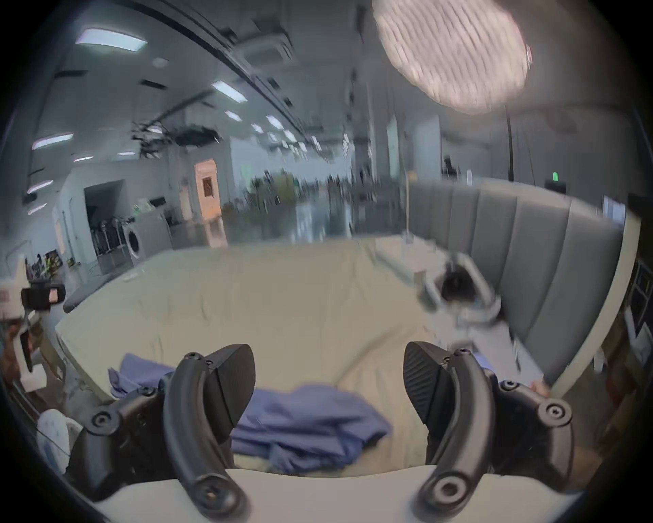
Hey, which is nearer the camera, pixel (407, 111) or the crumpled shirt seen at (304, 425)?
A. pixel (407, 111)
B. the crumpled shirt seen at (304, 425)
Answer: B
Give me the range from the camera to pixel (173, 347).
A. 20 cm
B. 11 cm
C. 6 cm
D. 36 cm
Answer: D
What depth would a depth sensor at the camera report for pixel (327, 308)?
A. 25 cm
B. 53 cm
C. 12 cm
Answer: B
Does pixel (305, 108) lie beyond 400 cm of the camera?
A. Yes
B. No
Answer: A
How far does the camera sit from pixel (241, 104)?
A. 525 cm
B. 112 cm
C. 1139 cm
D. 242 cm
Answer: A
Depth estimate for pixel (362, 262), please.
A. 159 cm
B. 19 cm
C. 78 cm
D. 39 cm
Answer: C
